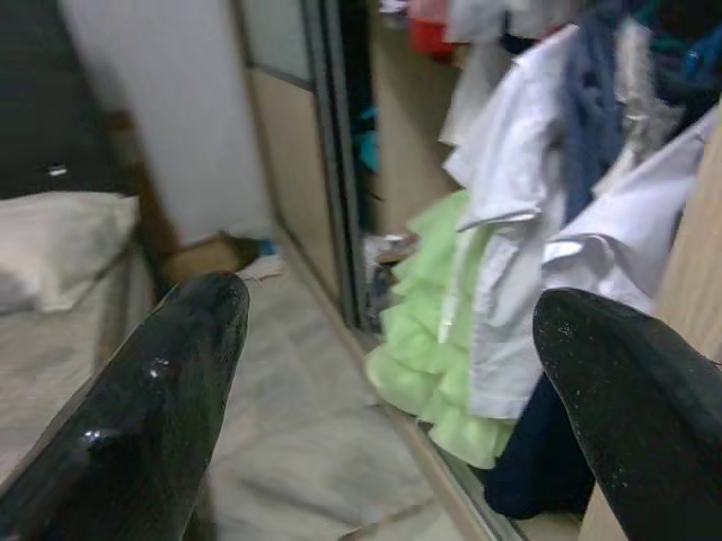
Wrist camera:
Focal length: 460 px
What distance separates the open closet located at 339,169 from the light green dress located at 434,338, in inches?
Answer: ~19.5 inches
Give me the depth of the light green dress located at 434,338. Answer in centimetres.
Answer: Around 73.5 centimetres.
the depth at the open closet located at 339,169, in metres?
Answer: Maybe 1.049 metres.
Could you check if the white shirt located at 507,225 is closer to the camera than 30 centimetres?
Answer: nope
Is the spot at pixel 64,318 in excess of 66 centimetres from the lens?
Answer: yep
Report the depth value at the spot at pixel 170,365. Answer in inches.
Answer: The spot at pixel 170,365 sits about 2.5 inches away.
